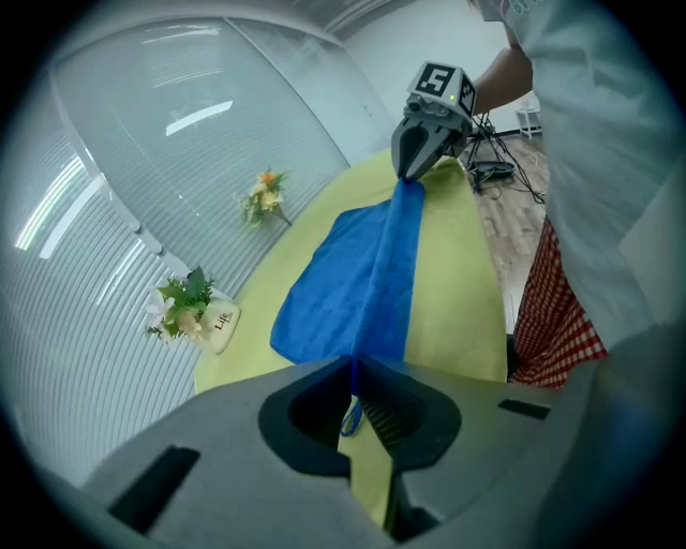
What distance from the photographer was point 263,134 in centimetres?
53.8

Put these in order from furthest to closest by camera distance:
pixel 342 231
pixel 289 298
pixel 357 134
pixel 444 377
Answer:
pixel 357 134 → pixel 342 231 → pixel 289 298 → pixel 444 377

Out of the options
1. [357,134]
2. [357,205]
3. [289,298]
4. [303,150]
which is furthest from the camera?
[357,134]

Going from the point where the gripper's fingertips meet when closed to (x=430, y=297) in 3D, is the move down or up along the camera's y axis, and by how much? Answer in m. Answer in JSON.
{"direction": "up", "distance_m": 0.033}

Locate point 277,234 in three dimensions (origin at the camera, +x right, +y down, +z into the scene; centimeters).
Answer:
(-28.2, -15.9, 60.8)

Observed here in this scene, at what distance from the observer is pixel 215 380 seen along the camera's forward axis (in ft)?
0.774

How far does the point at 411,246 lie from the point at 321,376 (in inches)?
6.04

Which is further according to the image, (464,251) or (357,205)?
(357,205)

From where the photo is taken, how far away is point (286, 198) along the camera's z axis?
2.117 ft

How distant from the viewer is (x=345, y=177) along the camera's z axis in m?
0.703

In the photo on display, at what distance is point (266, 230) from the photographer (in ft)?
1.884

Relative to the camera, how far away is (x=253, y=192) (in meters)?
0.482

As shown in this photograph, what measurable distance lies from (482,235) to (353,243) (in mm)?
166

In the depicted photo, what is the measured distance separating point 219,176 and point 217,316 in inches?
19.17

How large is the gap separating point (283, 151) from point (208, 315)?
29.46 inches

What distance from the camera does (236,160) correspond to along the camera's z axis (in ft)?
1.533

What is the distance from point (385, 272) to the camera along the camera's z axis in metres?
0.153

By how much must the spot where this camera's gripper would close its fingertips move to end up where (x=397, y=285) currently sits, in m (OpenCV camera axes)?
(0.039, -0.042, 0.040)

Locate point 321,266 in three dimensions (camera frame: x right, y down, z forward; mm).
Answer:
(-41, -12, 245)

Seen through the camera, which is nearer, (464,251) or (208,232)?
(464,251)

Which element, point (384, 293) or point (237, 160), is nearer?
point (384, 293)

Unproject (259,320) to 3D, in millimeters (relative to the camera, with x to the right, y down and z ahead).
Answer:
(-165, 87, 277)

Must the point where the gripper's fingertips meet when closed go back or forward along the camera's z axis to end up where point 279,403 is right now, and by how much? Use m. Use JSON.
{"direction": "back", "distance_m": 0.058}

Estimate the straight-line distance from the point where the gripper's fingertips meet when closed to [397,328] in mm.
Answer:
41

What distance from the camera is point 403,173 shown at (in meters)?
0.230

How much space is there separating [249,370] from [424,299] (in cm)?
25.7

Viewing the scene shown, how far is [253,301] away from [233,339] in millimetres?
97
